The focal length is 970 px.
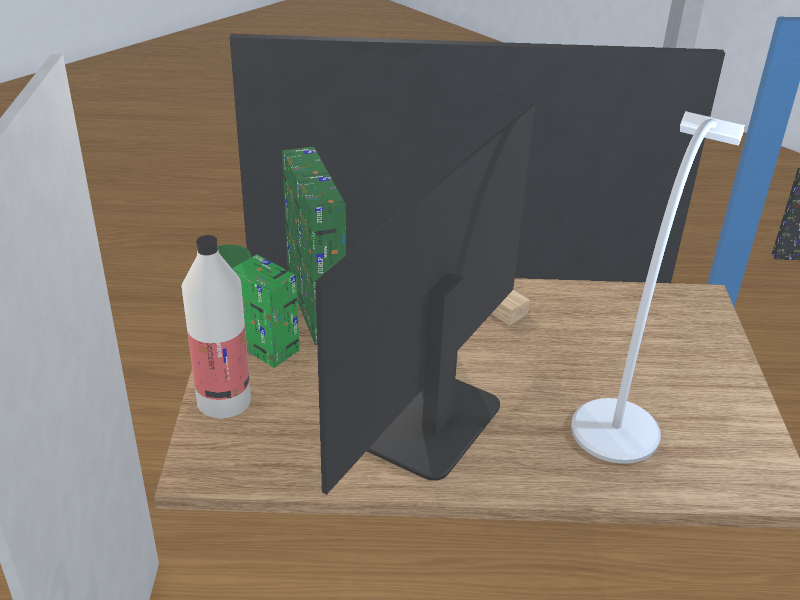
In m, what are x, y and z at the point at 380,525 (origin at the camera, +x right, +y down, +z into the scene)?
(-0.052, 0.598, 2.568)

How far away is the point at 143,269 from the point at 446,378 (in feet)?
7.40

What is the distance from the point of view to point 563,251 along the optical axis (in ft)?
7.41

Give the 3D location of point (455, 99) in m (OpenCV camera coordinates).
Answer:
(0.117, -0.422, 2.037)

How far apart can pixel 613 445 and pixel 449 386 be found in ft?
0.89

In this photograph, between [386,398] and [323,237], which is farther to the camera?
[323,237]

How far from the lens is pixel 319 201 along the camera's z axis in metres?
1.56

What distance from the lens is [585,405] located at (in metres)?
1.58

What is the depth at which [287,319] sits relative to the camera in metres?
1.63

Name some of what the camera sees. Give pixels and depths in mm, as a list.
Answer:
- monitor [416, 314]: 1365 mm

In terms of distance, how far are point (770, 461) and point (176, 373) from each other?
199.3 centimetres

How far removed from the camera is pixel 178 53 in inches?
200.25

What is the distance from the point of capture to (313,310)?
166.9cm

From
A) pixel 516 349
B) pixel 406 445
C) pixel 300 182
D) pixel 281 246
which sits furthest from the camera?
pixel 281 246

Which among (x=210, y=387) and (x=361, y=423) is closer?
(x=361, y=423)

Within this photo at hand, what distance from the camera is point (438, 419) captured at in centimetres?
151.1

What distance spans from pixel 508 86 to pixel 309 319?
684 millimetres

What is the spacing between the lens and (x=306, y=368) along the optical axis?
166.0cm
